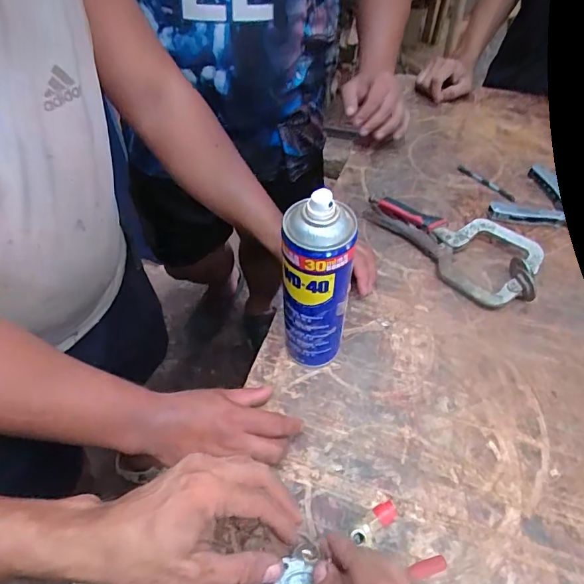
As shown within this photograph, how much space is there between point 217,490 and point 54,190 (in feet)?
1.011

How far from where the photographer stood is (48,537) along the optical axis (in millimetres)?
278

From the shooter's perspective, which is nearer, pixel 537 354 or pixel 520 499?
pixel 520 499

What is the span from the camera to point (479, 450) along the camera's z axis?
46.1 cm

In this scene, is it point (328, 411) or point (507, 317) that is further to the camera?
point (507, 317)

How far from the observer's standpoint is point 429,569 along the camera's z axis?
13.27 inches

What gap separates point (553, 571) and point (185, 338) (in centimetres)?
127.3

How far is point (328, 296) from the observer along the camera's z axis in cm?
40.9

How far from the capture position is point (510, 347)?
1.758 feet

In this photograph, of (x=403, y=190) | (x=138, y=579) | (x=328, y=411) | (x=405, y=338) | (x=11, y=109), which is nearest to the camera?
(x=138, y=579)

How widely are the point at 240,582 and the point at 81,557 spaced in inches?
3.88

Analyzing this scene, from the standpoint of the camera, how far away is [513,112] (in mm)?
790

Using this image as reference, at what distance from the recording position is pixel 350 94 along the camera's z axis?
0.763m

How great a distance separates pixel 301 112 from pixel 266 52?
148mm

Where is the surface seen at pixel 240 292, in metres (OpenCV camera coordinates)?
(-0.168, 0.003, 1.489)

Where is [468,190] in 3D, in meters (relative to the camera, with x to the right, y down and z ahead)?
(0.267, -0.154, 0.687)

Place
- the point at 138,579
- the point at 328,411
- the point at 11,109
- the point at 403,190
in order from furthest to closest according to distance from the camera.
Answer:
the point at 403,190, the point at 328,411, the point at 11,109, the point at 138,579

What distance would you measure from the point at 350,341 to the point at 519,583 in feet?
0.889

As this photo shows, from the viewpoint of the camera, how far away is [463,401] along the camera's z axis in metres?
0.492

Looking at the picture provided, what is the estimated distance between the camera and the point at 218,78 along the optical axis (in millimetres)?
644

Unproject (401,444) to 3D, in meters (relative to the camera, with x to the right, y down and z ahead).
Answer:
(0.112, 0.156, 0.467)

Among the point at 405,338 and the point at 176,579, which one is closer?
the point at 176,579
